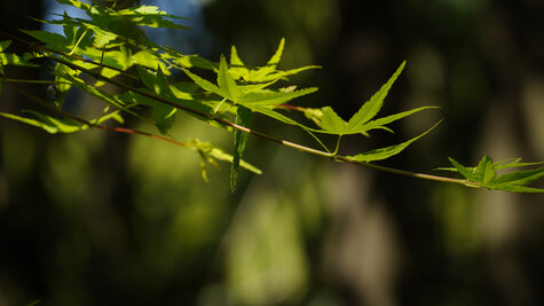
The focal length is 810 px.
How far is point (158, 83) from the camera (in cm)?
38.3
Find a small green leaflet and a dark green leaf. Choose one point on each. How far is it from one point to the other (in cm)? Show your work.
Small green leaflet: pixel (505, 179), depth ≈ 36.2 cm
Dark green leaf: pixel (388, 149), depth ≈ 37.9 cm
Difference in the image plane ≈ 5.2 cm
Depth difference = 37.9 − 36.2 = 1.7 cm
Distance = √(difference in the image plane² + depth difference²) = √(5.2² + 1.7²) = 5.5 cm
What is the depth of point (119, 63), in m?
0.405
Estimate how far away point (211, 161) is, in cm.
44.4
